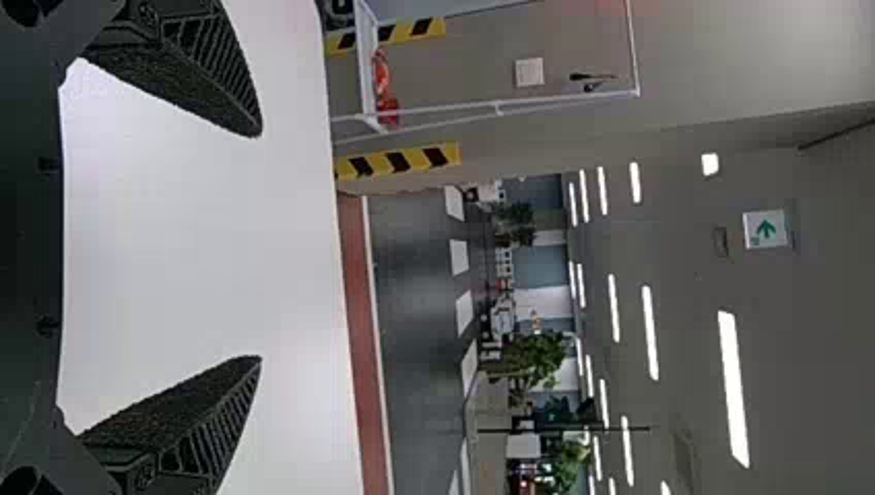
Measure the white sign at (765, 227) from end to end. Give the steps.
True size ≈ 21.6 cm
Opposite edges: (764, 210), (768, 245)
Apparent size = √((768 - 764)² + (245 - 210)²) = 35 px
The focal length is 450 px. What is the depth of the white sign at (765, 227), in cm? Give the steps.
Distance from the camera = focal length × true size / apparent size = 450 × 21.6 / 35 = 277.7 cm
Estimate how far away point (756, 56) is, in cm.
188.8
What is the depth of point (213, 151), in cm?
37.7
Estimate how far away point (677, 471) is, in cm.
542.0
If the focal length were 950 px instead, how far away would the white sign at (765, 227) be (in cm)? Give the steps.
Distance from the camera = focal length × true size / apparent size = 950 × 21.6 / 35 = 586.3 cm
